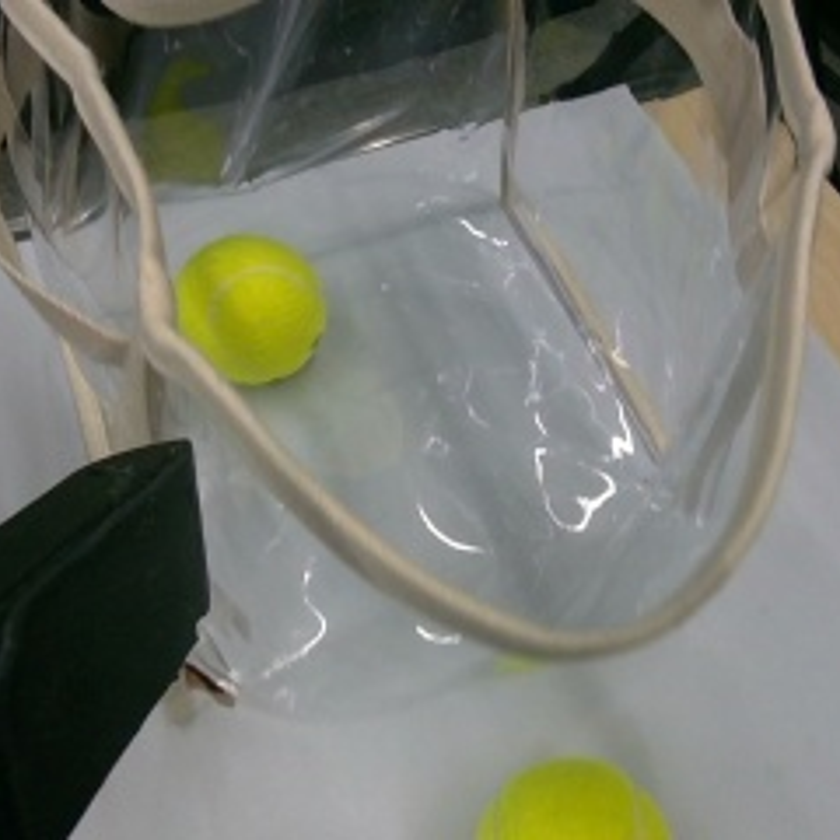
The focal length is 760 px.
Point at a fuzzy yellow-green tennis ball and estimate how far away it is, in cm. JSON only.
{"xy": [253, 306], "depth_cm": 32.4}
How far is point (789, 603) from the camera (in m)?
0.330
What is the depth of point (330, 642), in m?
0.310
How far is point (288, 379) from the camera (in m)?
0.368
